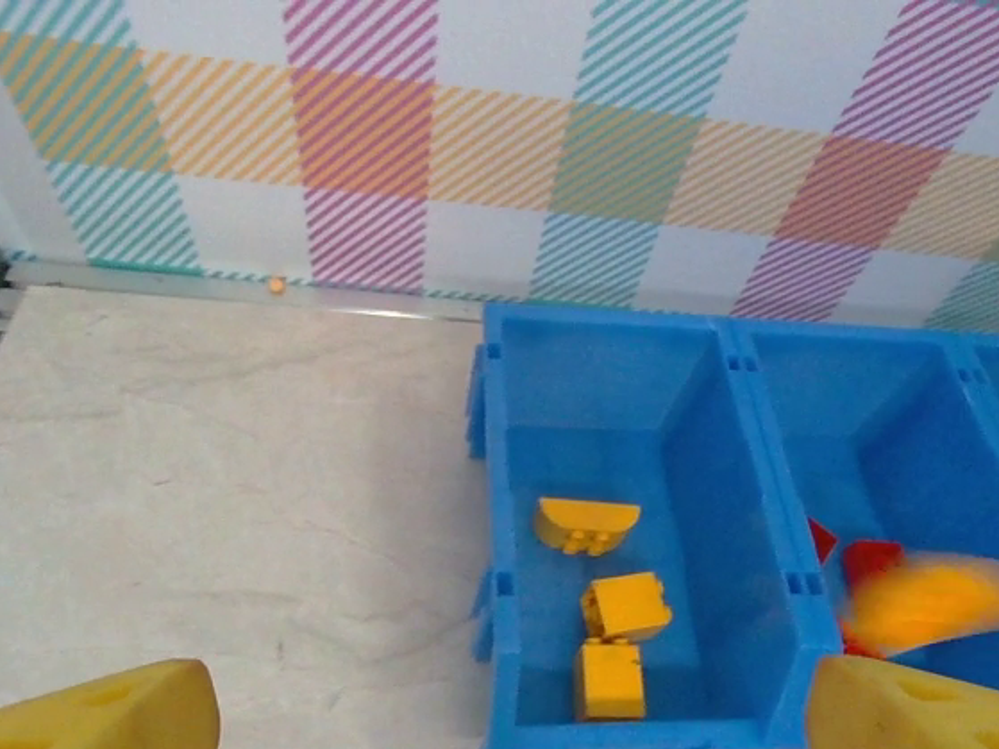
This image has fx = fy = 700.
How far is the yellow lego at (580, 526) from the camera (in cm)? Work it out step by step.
Physical span ≈ 5.8 cm
Edges: (534, 523), (628, 531)
Span in the image = √((628 − 534)² + (531 − 523)²) = 94 px
Depth = focal length × physical span / span in the image = 700 × 5.8 / 94 = 43.2 cm
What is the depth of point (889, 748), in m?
0.075
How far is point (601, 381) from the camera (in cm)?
46.3
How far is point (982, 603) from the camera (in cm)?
36.6
